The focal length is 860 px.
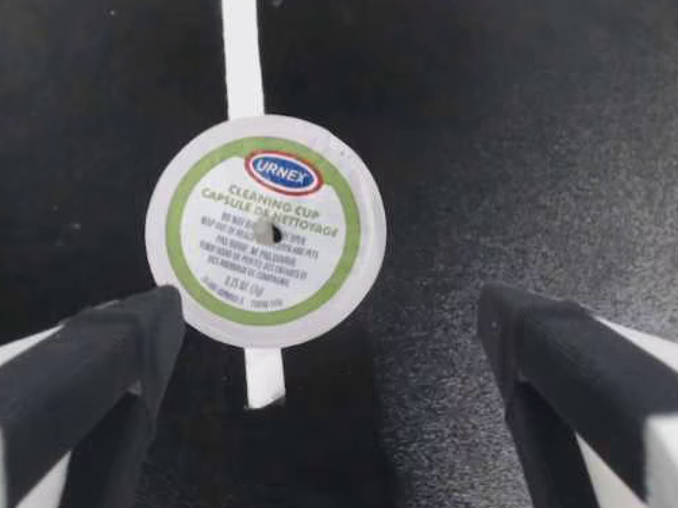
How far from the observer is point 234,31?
0.738 feet

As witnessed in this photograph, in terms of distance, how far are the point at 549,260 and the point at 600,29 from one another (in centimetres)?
6.3

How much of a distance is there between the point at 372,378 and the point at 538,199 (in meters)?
0.061

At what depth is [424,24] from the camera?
22.5 centimetres

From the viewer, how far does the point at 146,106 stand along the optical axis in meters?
0.222

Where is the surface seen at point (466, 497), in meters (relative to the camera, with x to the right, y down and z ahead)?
(0.030, 0.058, 0.205)

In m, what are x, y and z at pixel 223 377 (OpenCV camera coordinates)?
(-0.028, 0.030, 0.210)

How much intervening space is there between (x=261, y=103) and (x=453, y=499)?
0.109 m

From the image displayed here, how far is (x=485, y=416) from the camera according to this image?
0.208 metres

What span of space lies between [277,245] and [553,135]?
7.6 cm

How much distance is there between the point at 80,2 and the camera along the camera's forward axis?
227 millimetres

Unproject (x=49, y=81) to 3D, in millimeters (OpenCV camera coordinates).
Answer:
(-75, -45, 224)

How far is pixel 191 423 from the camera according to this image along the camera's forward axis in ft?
0.686

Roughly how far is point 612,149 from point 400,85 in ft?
0.184

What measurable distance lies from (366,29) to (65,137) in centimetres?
8.3

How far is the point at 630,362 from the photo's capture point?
0.082m

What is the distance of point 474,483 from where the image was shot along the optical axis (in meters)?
0.206

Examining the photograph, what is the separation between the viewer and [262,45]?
0.224 meters
